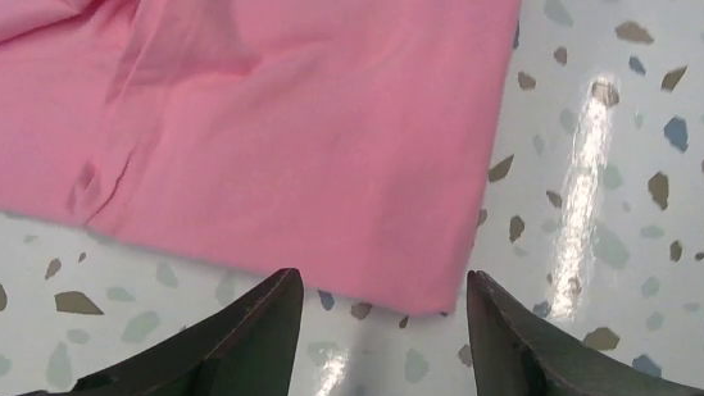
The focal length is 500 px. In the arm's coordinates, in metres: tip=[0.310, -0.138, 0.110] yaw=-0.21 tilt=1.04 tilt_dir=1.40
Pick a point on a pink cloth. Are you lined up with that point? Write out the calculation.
Pink cloth: at (275, 67)
Going straight down, the gripper lands at: (405, 288)
Offset right in the picture ≈ -0.071 m
Offset up in the picture ≈ 0.119 m
Picture right, in the arm's axes = (cos(yaw), sin(yaw)) = (cos(-0.21), sin(-0.21)) = (0.978, -0.208)
Picture up, in the arm's axes = (-sin(yaw), cos(yaw)) = (0.208, 0.978)
Move = offset right × picture right + offset up × picture up = -0.071 × (0.978, -0.208) + 0.119 × (0.208, 0.978) = (-0.045, 0.131) m
Target = tip + move = (0.310, -0.138) + (-0.045, 0.131) = (0.265, -0.007) m
Distance to move = √((-0.045)² + 0.131²) = 0.139 m
Lined up (within 0.02 m)? 0.139 ≥ 0.02, so no
